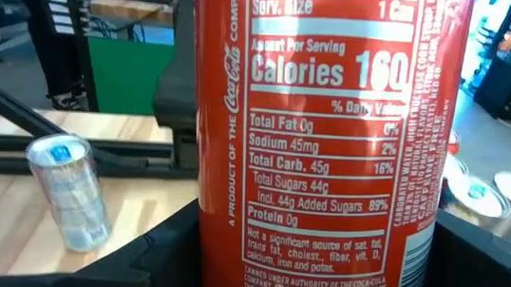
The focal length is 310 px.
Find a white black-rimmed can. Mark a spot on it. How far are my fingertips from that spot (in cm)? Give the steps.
Where the fingertips would meet: at (315, 212), depth ≈ 10.9 cm
White black-rimmed can: at (58, 153), depth ≈ 30.3 cm
Ahead = object depth - fingertip depth = 30.3 - 10.9 = 19.4 cm
Right of the fingertips ≈ -23.6 cm
Down from the fingertips ≈ -2.4 cm
Total distance = sqrt(ahead^2 + right^2 + down^2) = sqrt(19.4^2 + (-23.6)^2 + (-2.4)^2) = 30.6 cm
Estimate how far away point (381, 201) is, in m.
0.06
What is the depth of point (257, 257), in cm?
6.6
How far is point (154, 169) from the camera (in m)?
0.47
